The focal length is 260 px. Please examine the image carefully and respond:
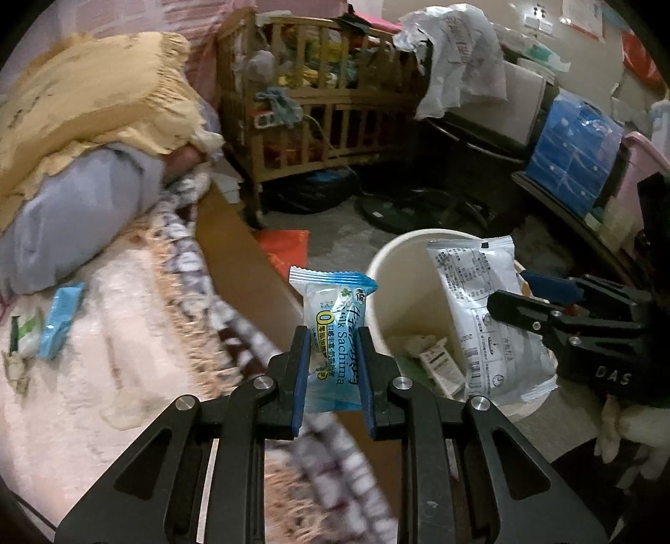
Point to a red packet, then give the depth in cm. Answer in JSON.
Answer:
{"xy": [284, 246], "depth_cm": 79.8}

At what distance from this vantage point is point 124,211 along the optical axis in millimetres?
246

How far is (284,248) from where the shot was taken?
0.795 metres

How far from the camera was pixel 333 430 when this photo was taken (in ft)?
0.499

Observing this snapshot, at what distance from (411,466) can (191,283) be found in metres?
0.243

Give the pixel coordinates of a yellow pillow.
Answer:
(96,96)

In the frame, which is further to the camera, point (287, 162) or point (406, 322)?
point (287, 162)

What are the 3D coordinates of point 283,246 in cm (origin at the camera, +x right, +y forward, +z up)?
(-15.1, 79.7, 8.5)

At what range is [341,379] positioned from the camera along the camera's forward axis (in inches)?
4.34

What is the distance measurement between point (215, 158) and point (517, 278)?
0.643m

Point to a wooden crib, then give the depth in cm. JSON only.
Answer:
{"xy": [313, 118], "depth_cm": 83.6}

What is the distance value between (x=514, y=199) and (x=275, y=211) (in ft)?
3.152

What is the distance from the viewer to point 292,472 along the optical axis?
0.415ft

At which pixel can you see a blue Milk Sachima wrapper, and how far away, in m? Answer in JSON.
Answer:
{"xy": [333, 300], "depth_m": 0.124}

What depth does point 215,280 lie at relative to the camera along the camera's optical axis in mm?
252

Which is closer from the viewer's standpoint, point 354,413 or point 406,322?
point 354,413

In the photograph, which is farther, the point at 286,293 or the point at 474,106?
the point at 474,106

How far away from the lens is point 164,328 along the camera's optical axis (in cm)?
19.5

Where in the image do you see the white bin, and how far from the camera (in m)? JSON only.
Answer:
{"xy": [393, 267], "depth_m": 0.313}

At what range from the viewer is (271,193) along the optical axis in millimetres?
1010

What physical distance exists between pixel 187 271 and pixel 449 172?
4.226 ft

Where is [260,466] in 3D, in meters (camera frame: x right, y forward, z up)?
(-0.018, 0.051, -0.050)
